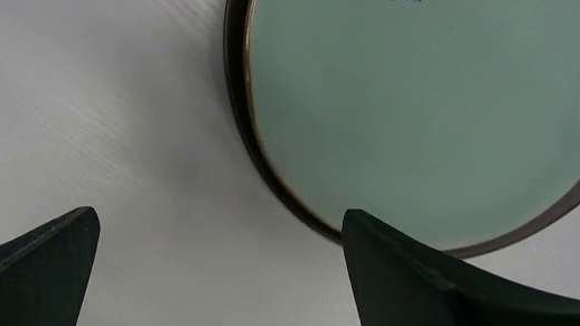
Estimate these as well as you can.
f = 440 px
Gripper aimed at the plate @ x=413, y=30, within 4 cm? No.
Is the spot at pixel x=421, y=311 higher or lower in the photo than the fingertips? Lower.
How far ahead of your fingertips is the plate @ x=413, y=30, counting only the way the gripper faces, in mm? Roughly 101 mm.
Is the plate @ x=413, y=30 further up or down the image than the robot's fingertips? Up.
